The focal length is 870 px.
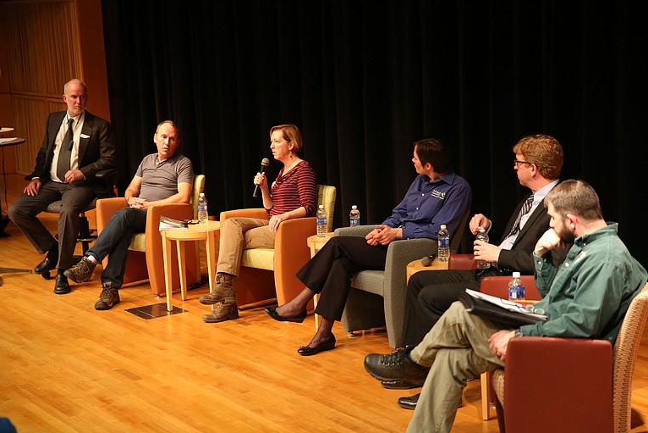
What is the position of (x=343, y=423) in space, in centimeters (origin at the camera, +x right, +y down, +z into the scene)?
(8, 87, 366)

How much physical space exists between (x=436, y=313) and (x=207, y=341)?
162cm

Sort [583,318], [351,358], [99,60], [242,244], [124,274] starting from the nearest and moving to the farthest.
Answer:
1. [583,318]
2. [351,358]
3. [242,244]
4. [124,274]
5. [99,60]

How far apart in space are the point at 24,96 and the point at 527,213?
880 centimetres

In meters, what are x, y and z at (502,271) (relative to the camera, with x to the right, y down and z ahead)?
(0.81, 0.25, 3.90)

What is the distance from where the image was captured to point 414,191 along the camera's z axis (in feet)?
15.8

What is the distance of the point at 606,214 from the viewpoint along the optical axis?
4796mm

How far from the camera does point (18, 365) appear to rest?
4.61m

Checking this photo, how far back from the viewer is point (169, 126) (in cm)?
606

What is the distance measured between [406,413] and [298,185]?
201cm

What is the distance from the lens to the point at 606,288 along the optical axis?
2.87 meters

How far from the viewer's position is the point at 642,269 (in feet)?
9.86

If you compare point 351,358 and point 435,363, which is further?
point 351,358

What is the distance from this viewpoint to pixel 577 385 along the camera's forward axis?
2.91 meters

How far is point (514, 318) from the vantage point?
3065mm

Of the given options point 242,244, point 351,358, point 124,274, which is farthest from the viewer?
point 124,274

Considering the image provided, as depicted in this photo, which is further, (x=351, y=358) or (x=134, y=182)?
(x=134, y=182)

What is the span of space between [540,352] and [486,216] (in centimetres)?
256

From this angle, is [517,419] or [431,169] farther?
[431,169]

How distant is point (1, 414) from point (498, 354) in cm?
229

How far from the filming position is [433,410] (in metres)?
3.15

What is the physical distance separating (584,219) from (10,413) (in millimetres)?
2665

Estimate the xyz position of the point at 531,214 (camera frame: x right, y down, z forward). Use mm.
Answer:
(933, -8, 3892)
